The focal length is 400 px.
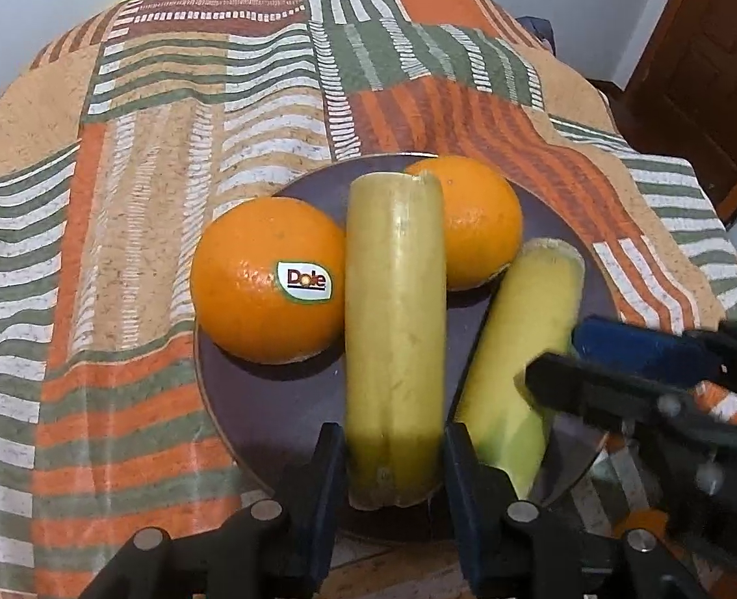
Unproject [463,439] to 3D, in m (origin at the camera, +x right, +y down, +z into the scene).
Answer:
(0.027, 0.039, 0.106)

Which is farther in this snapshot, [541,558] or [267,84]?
[267,84]

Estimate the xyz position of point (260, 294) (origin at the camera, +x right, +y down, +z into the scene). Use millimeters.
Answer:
(-36, -2, 131)

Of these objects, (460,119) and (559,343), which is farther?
(460,119)

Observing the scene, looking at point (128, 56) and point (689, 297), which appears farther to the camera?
point (128, 56)

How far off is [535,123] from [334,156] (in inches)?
7.85

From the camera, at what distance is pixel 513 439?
0.123 m

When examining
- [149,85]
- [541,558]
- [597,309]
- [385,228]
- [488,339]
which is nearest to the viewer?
[541,558]

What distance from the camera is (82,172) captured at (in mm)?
221

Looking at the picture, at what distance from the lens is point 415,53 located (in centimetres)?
30.5

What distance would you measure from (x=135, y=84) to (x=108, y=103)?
1.05 inches

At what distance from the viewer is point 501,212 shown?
16.0cm

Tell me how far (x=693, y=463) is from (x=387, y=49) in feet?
1.183

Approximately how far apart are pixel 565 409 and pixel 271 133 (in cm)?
22.8

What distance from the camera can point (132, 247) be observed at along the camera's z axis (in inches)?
7.73

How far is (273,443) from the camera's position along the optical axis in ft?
0.470

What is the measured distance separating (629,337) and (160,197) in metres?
0.253

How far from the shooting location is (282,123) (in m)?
0.245

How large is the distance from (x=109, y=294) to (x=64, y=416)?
6.8 centimetres

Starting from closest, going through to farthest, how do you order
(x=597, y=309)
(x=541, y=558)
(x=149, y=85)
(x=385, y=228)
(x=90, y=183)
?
(x=541, y=558) < (x=385, y=228) < (x=597, y=309) < (x=90, y=183) < (x=149, y=85)

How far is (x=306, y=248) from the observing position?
0.136 m

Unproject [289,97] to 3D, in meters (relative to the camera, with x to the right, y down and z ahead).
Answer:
(-0.058, -0.145, 0.258)

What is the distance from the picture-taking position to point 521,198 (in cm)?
20.4
